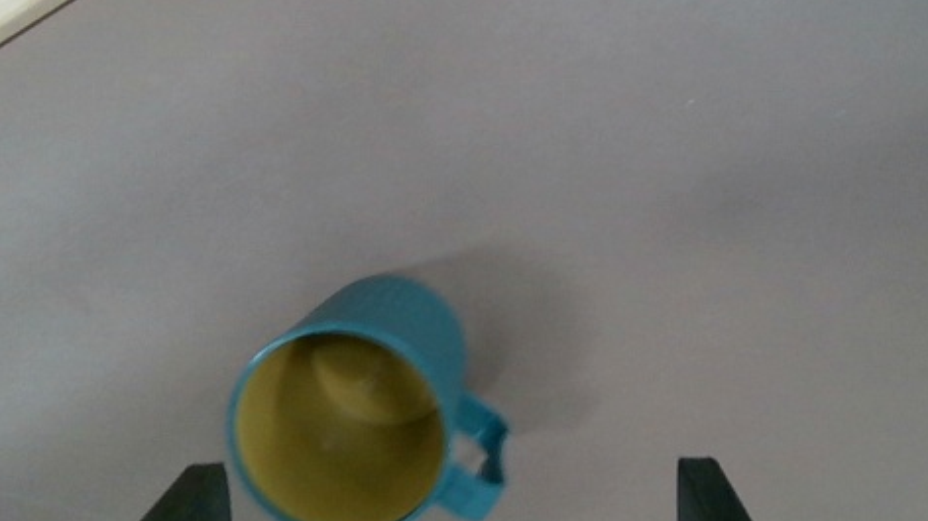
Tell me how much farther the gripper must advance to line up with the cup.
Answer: Approx. 19.4 cm
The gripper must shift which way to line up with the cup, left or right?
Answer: Left
